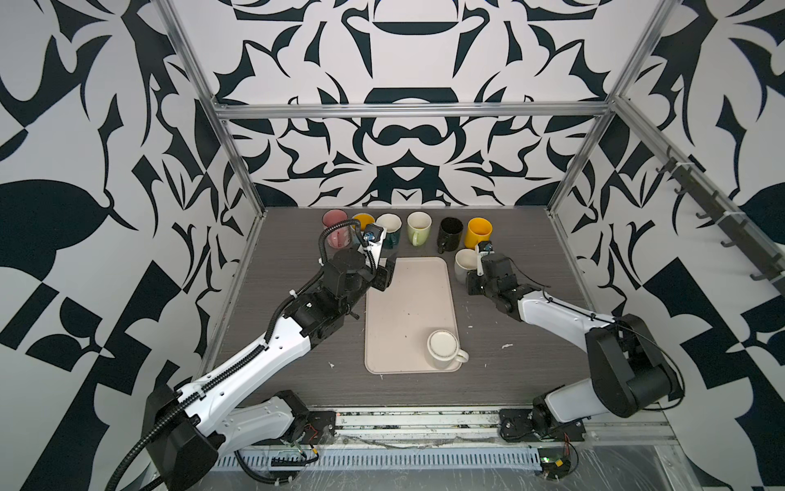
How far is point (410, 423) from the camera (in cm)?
76.7
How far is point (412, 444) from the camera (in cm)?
73.8
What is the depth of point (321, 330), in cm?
51.6
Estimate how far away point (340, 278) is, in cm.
51.5
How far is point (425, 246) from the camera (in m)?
1.112
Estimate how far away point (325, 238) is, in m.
0.485
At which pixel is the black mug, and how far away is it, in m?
(449, 232), 1.041 m
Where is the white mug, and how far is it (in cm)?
(444, 349), 80.0 cm
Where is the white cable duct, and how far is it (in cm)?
(486, 459), 71.6 cm
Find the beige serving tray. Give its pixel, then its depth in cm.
(400, 321), 93.2 cm
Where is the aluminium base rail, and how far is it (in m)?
(375, 429), 0.763 m
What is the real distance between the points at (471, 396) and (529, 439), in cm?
15.4
